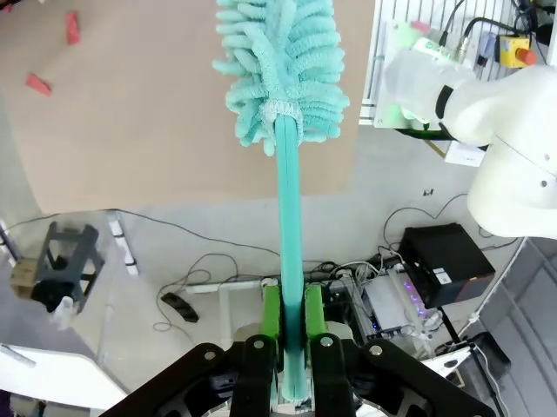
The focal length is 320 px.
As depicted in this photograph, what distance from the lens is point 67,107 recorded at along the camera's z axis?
0.390 metres

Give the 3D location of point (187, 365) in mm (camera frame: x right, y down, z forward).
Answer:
(-31, 49, 91)

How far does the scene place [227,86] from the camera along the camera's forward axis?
1.408ft

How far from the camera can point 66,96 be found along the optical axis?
0.380m

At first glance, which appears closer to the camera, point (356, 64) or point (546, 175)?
point (546, 175)

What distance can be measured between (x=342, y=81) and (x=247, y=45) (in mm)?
358

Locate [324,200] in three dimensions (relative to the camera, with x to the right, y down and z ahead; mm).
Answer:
(217, -77, 1686)

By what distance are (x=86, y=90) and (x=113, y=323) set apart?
231.8 cm

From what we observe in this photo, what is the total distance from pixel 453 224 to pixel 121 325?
261.1cm

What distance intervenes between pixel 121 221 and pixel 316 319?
1.731 metres

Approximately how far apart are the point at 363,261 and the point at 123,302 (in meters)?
1.719

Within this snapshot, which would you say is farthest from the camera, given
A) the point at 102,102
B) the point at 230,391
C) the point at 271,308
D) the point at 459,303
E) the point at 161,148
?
the point at 459,303

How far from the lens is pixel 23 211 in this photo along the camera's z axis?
4.709ft

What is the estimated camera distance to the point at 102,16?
323mm

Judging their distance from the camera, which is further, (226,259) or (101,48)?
(226,259)

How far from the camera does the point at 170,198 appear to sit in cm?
52.9

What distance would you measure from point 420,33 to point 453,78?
0.581ft

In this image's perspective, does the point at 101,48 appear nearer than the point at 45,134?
Yes

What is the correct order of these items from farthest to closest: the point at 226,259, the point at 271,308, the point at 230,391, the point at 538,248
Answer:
the point at 538,248, the point at 226,259, the point at 271,308, the point at 230,391

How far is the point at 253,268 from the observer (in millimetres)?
1959

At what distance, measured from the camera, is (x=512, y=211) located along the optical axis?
0.330m

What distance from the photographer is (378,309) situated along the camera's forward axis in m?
1.921

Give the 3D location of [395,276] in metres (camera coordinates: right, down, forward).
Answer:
(0.786, 0.438, 2.105)
